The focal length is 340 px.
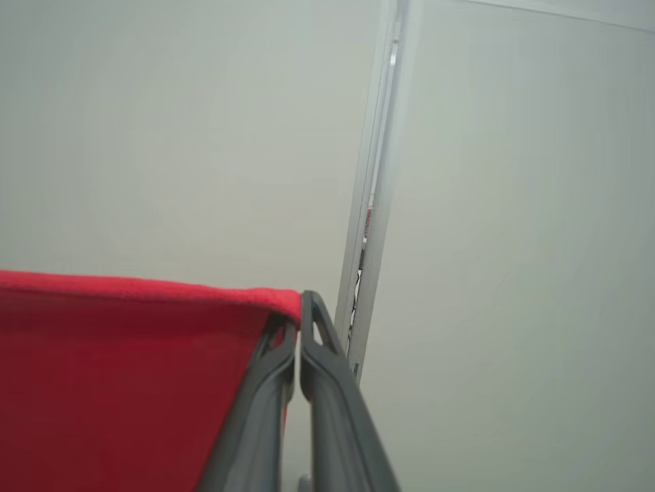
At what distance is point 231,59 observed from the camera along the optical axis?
676 mm

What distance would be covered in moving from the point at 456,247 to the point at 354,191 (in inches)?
8.90

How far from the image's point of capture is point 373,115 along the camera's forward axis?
0.676 m

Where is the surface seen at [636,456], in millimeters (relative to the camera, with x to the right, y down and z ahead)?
(635, 429, 685)

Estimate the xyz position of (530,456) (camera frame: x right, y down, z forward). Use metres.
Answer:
(0.417, 0.430, 0.688)

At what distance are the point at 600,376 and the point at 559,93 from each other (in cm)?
55.1

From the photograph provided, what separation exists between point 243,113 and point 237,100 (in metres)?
0.026

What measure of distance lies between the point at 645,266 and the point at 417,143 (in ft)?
1.634

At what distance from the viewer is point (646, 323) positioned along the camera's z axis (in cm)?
68.5

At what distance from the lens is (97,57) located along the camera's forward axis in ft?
2.202

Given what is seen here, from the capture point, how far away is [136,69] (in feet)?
2.208

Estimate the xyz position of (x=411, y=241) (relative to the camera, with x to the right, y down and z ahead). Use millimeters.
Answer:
(163, -7, 688)

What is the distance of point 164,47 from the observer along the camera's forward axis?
26.49 inches

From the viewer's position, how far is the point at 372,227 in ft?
2.257

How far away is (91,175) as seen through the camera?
2.212ft

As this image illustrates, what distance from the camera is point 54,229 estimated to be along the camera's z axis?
67.3 cm

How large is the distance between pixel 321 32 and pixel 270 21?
0.102 m

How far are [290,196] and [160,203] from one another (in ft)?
0.892
